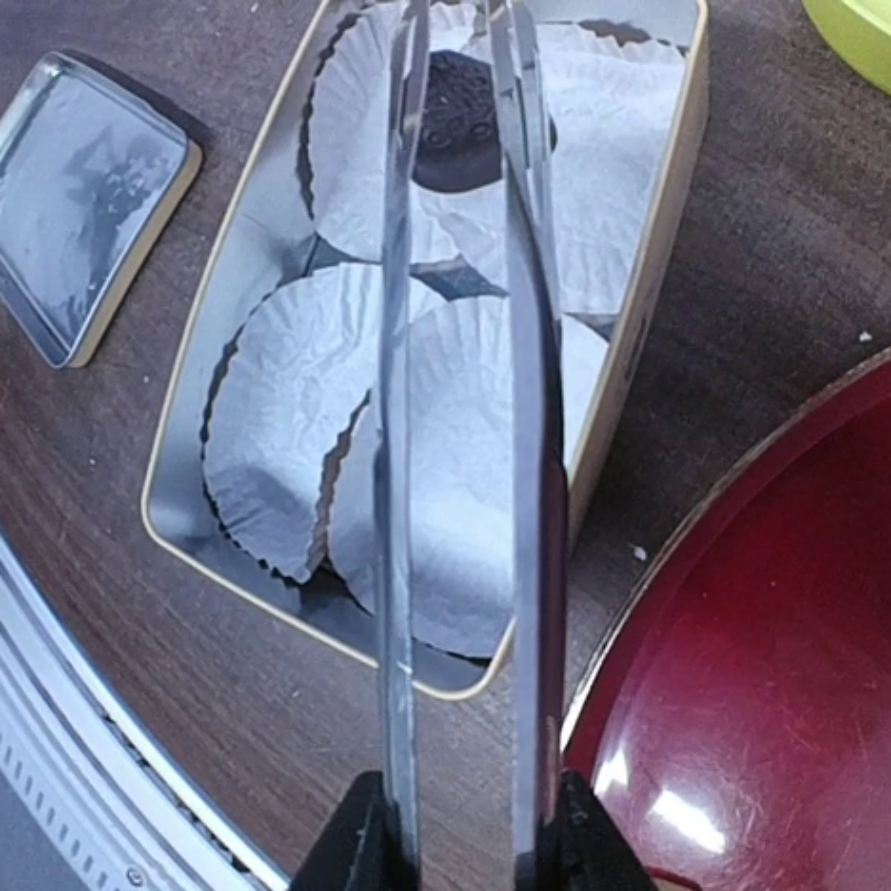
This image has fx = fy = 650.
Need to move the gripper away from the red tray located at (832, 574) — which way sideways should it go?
left
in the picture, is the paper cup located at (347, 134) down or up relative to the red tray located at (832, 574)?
up
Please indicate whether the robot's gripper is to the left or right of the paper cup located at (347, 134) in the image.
right
